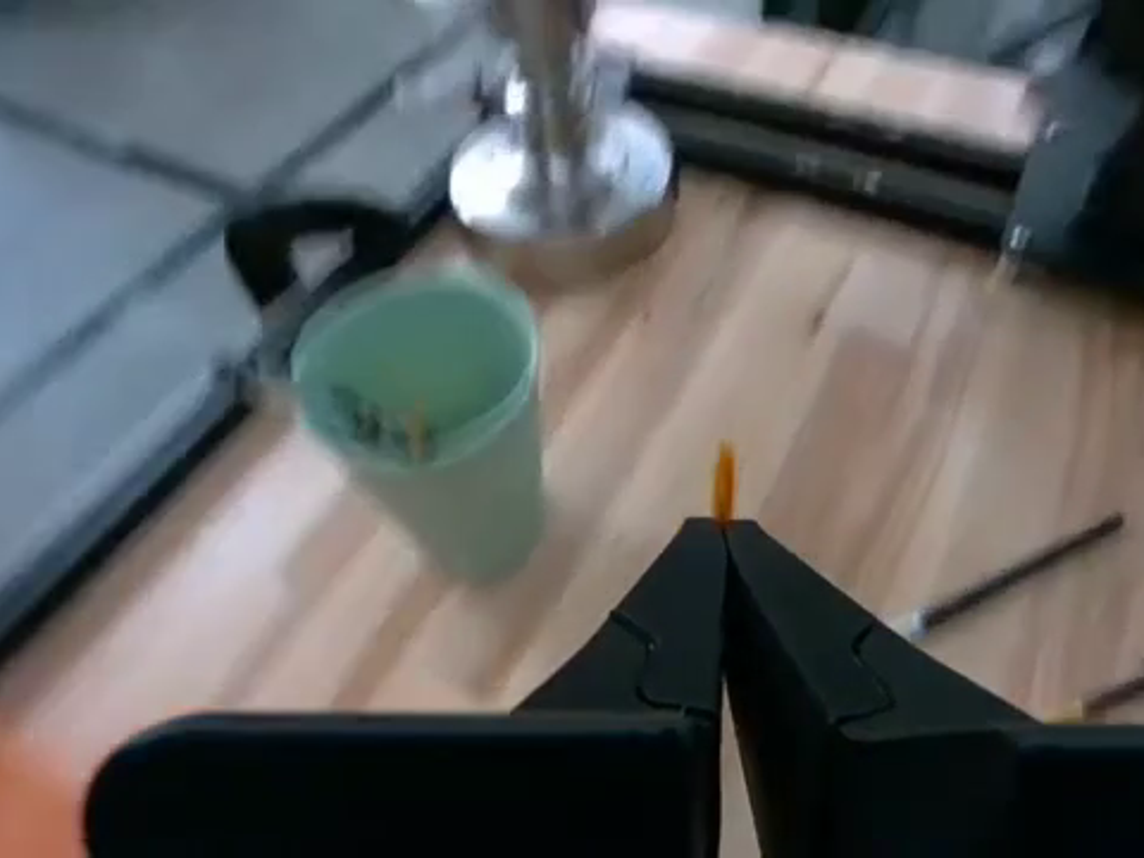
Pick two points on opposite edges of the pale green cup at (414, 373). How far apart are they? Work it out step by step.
Real span ≈ 9.8 cm
Opposite edges: (412, 276), (420, 545)
Span in the image = √((420 − 412)² + (545 − 276)²) = 269 px
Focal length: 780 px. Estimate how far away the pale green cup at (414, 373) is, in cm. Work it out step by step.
Distance = focal length × real span ÷ span in the image = 780 × 9.8 ÷ 269 = 28.4 cm
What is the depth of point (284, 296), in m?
0.436
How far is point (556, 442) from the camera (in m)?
0.364
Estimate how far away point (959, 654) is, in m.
0.295
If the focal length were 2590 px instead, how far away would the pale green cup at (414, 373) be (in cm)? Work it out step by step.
Distance = focal length × real span ÷ span in the image = 2590 × 9.8 ÷ 269 = 94.4 cm
